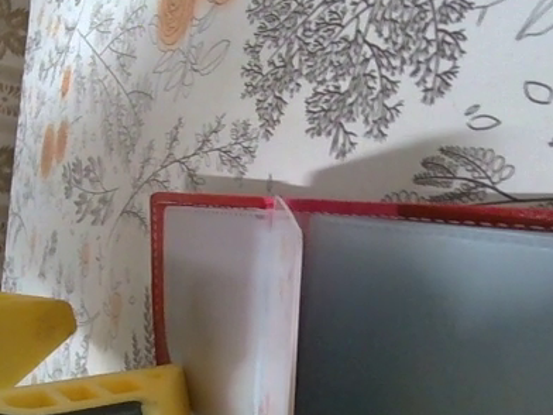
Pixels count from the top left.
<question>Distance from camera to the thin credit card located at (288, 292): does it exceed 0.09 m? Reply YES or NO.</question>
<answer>YES.</answer>
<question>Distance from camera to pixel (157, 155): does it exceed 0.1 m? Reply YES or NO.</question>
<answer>YES.</answer>
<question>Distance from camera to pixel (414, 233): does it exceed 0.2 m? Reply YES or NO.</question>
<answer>NO.</answer>
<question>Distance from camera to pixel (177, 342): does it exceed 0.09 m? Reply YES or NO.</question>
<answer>YES.</answer>
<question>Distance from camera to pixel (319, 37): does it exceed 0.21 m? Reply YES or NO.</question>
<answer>NO.</answer>
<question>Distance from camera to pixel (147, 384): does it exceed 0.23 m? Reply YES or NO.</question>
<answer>NO.</answer>
